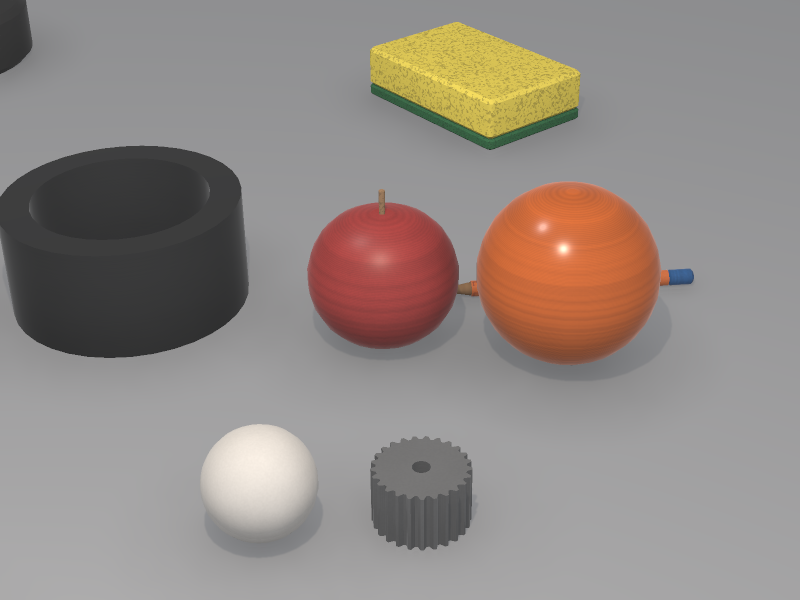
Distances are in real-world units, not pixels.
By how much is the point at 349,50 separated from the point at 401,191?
0.198 meters

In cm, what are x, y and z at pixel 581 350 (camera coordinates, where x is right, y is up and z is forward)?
(7.0, -1.9, 53.0)

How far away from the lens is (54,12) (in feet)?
3.044

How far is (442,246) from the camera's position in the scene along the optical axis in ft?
1.806

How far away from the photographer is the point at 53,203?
0.608 m

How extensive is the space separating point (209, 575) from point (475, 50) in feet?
1.358

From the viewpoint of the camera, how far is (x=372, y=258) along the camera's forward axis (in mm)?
537

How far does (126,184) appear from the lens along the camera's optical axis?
62.6 centimetres

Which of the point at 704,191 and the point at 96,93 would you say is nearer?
the point at 704,191

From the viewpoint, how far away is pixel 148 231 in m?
0.639

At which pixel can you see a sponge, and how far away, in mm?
[475, 84], 740 mm

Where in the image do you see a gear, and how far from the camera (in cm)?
(421, 492), 45.8 cm

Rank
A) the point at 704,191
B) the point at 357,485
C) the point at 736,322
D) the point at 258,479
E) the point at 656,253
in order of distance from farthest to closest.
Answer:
the point at 704,191, the point at 736,322, the point at 656,253, the point at 357,485, the point at 258,479

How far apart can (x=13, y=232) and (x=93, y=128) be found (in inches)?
8.48

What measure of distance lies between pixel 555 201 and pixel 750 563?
0.154 metres

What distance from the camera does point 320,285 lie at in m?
0.549

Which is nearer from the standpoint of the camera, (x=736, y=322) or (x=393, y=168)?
(x=736, y=322)

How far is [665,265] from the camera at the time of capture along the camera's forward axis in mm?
629

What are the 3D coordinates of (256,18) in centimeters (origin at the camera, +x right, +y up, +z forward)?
(-9.5, 18.6, 91.4)
